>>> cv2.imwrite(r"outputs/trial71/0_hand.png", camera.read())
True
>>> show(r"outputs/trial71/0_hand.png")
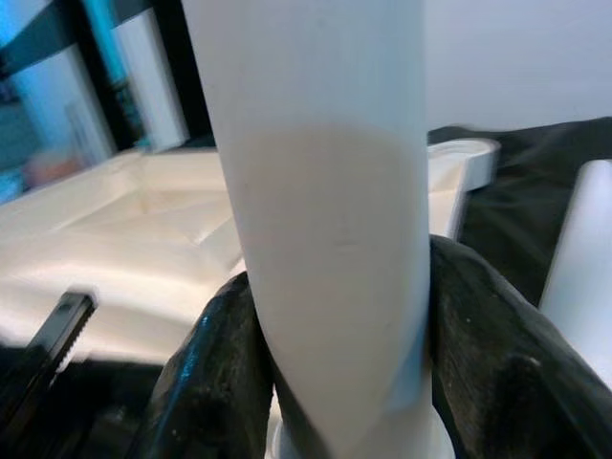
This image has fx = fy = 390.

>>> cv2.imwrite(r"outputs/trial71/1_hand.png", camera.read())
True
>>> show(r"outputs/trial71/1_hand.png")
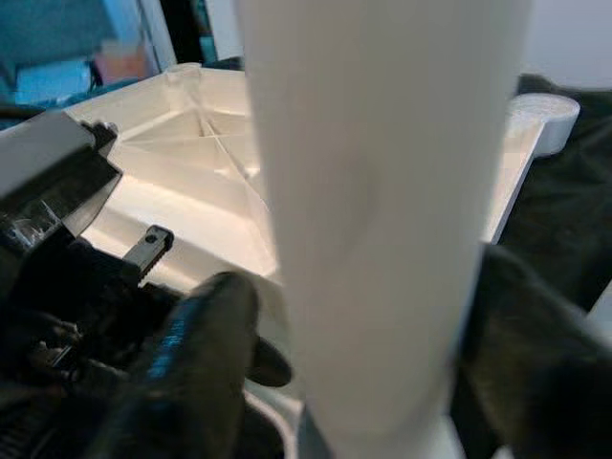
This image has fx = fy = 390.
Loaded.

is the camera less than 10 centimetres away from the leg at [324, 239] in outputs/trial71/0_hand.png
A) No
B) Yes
B

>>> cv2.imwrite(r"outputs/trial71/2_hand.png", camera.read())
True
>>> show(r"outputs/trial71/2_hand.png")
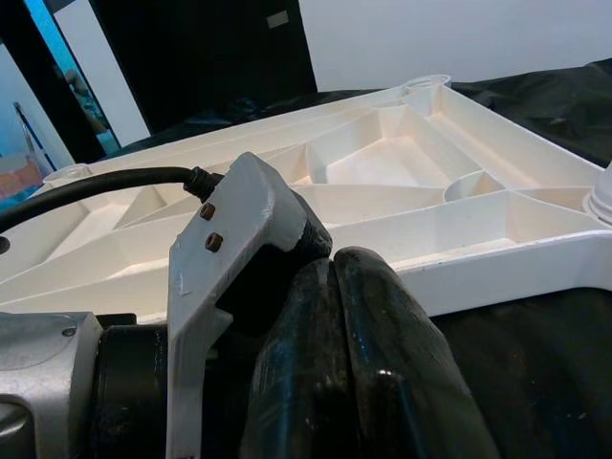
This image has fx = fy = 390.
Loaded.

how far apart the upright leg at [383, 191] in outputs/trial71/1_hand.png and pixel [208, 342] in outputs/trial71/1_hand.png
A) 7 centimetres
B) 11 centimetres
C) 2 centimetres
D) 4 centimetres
D

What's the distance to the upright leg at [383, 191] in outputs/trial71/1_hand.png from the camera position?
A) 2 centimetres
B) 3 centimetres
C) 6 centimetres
C

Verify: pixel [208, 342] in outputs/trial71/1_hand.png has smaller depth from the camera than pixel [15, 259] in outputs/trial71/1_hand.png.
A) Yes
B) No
A

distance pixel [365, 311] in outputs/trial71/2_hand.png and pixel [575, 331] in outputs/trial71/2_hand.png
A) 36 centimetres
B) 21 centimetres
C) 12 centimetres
C

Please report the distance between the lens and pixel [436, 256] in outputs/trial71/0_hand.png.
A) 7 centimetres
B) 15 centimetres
A

